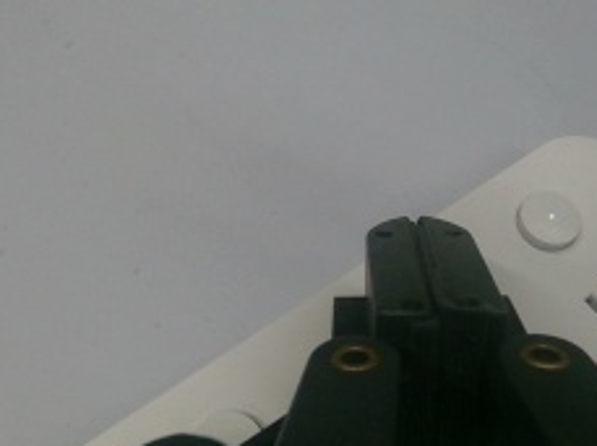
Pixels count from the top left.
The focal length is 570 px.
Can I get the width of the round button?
1.4 cm
